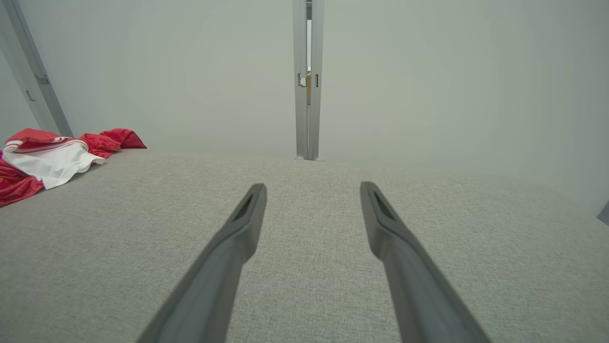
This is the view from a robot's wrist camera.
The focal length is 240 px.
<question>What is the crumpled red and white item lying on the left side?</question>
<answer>A piece of fabric</answer>
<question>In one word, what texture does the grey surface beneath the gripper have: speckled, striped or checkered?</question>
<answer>Speckled</answer>
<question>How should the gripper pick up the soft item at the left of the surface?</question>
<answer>Pinch a raised fold between the fingers and lift it slowly so it doesn't slip or snag.</answer>
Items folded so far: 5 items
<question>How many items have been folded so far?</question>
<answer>5 items</answer>
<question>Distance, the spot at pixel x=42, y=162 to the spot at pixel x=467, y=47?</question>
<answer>94.4 cm.</answer>
